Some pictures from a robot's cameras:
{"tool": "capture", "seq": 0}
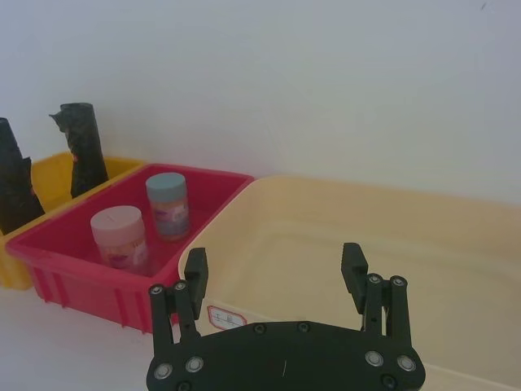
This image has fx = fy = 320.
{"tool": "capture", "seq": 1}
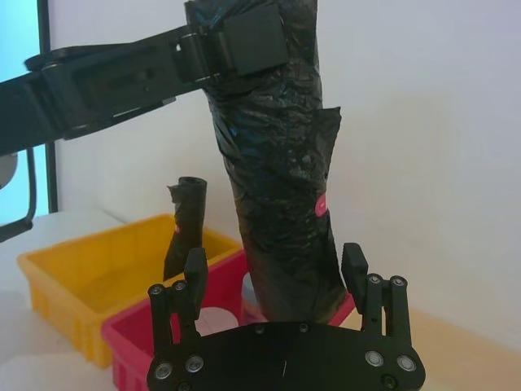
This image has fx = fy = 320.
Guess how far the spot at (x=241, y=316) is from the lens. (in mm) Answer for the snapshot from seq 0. The camera is 220 millimeters from the spot at (x=241, y=316).
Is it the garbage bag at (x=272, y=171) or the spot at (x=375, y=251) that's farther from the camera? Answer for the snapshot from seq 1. The spot at (x=375, y=251) is deeper.
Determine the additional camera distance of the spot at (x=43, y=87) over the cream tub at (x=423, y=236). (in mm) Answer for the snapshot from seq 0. Just about 129 millimeters.
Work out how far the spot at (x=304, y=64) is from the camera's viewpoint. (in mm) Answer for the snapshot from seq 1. 112 millimeters, roughly.
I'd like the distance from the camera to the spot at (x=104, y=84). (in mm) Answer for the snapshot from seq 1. It's 103 millimeters away.
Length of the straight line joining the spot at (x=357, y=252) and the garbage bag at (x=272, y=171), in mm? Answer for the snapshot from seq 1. The distance is about 75 millimeters.
